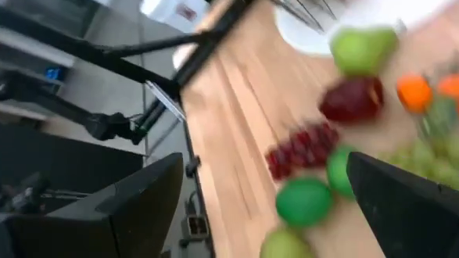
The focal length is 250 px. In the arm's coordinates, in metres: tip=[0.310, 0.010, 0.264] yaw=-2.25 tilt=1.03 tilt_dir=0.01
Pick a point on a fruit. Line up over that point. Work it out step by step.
Fruit: at (304, 200)
Spot straight below the gripper: (427, 193)
Error right in the image ~ -0.125 m
Error up in the image ~ -0.004 m
Image right, in the arm's axes = (cos(yaw), sin(yaw)) = (cos(-2.25), sin(-2.25)) = (-0.628, -0.778)
Image up, in the arm's axes = (-sin(yaw), cos(yaw)) = (0.778, -0.628)
Move = error right * image right + error up * image up = -0.125 * (-0.628, -0.778) + (-0.004) * (0.778, -0.628) = (0.075, 0.100) m
New position = tip + move = (0.310, 0.010) + (0.075, 0.100) = (0.385, 0.110) m
Distance to move = sqrt(0.075**2 + 0.100**2) = 0.125 m
Lined up to begin with (within 0.02 m)? 0.125 >= 0.02, so no
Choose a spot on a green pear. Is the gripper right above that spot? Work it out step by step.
Green pear: at (363, 47)
Spot straight below the gripper: (427, 193)
Error right in the image ~ -0.018 m
Error up in the image ~ 0.183 m
Image right, in the arm's axes = (cos(yaw), sin(yaw)) = (cos(-2.25), sin(-2.25)) = (-0.628, -0.778)
Image up, in the arm's axes = (-sin(yaw), cos(yaw)) = (0.778, -0.628)
Move = error right * image right + error up * image up = -0.018 * (-0.628, -0.778) + 0.183 * (0.778, -0.628) = (0.154, -0.101) m
New position = tip + move = (0.310, 0.010) + (0.154, -0.101) = (0.464, -0.091) m
Distance to move = sqrt(0.154**2 + (-0.101)**2) = 0.184 m
Lined up (within 0.02 m)? 0.184 >= 0.02, so no
